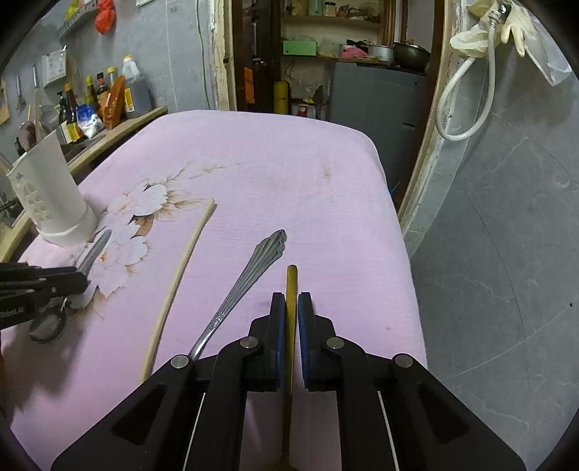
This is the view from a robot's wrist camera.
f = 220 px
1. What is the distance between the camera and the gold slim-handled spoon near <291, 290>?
5.3 inches
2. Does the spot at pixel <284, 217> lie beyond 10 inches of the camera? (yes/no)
no
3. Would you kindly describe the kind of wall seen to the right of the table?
It is a smooth grey wall with faint, lighter marble-like veins.
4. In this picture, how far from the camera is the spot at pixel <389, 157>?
39.8 inches
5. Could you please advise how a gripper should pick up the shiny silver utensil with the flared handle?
Grip it gently but firmly around the middle of its handle, so that the smooth metal doesn't slip or twist.
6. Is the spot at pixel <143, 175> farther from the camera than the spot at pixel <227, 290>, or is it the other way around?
the spot at pixel <143, 175>
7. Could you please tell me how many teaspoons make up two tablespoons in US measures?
Two US tablespoons equal six teaspoons.
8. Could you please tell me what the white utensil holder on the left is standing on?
The pale pink tabletop
